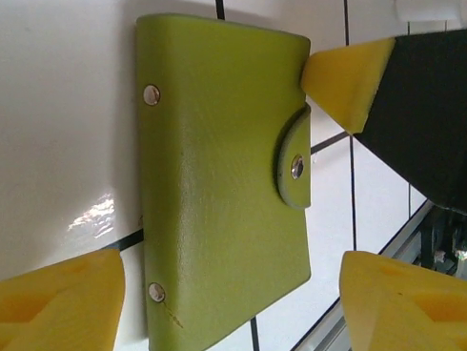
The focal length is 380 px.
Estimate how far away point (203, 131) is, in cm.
11.6
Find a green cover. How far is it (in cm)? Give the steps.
Location: (225, 243)
Edges: (222, 21), (224, 336)
Size in the image = sqrt((224 - 222)**2 + (336 - 21)**2) = 315 px
True size ~ 10.8 cm
Distance from the camera = focal length * true size / size in the image = 380 * 10.8 / 315 = 13.0 cm
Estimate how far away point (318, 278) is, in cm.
20.9
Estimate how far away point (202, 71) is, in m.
0.114
